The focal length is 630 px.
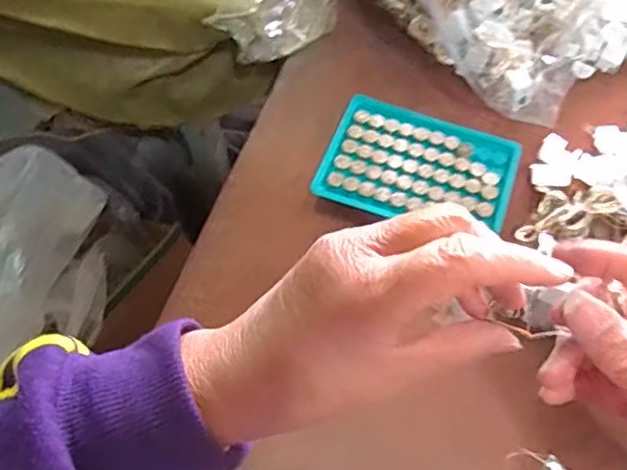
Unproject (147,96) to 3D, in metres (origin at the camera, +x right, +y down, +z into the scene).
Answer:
(-0.158, -0.133, 0.609)

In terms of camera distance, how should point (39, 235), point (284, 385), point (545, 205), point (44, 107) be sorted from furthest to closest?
point (44, 107), point (39, 235), point (545, 205), point (284, 385)

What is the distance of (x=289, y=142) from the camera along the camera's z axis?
46.5 cm

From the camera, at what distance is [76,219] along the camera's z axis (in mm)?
672

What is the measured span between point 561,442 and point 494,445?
1.55 inches

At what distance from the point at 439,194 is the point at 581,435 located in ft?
0.575

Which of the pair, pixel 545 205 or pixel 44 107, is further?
pixel 44 107

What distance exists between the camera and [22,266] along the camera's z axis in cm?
56.3

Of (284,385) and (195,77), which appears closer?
(284,385)

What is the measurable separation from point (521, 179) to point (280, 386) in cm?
27.7

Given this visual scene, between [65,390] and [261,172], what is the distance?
232mm

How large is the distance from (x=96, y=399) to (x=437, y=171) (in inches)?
10.92

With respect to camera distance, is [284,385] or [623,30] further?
[623,30]

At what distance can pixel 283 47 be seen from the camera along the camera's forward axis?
0.511 metres

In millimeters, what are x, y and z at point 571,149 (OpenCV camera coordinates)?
(190, -63, 452)

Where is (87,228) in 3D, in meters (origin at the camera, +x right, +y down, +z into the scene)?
(-0.234, -0.007, 0.672)

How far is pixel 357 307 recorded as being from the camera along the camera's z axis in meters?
0.212

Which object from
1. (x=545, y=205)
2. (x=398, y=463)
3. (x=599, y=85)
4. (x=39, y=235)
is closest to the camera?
(x=398, y=463)

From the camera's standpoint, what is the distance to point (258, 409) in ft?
0.790

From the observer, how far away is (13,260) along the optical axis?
0.560 m

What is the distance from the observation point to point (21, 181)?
661 mm

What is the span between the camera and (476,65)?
0.484 meters

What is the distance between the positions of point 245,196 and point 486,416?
0.698 ft
